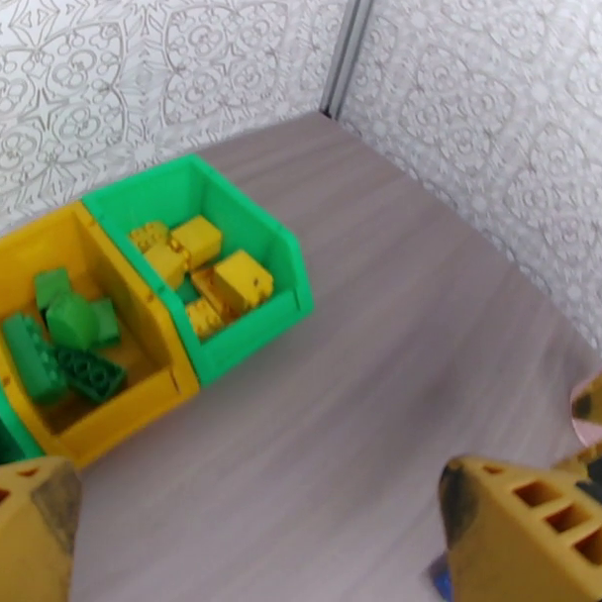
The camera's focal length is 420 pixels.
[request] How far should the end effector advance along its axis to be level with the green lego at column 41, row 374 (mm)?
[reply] 137 millimetres.
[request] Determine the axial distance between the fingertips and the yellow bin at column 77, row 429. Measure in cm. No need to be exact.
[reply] 11 centimetres.
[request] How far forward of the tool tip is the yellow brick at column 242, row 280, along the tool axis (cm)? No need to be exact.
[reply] 24 centimetres.
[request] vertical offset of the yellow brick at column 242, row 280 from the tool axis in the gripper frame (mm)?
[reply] Down by 65 millimetres.
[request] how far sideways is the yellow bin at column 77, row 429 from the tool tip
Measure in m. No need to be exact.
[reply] Left by 0.11 metres.
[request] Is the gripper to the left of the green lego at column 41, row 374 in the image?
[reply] No.
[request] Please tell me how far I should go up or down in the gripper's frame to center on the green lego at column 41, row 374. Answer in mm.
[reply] Down by 83 millimetres.
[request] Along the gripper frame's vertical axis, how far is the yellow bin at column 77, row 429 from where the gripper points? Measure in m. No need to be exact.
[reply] Down by 0.11 metres.
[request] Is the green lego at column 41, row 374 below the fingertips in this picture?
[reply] No.
